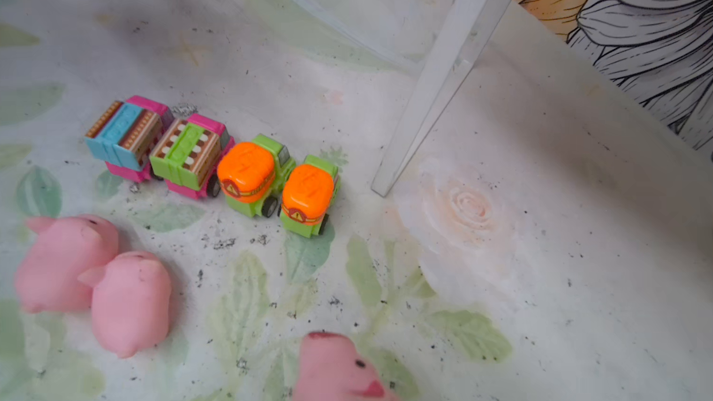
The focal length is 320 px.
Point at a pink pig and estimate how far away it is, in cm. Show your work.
Position in the image: (76, 243)
Edges: (64, 217), (68, 311)
Apparent span = √((68 − 64)² + (311 − 217)²) = 94 px
Actual span ≈ 4.0 cm
Depth = focal length × actual span ÷ apparent span = 320 × 4.0 ÷ 94 = 13.6 cm
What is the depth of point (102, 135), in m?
0.159
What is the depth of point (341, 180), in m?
0.225
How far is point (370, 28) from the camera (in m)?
0.318
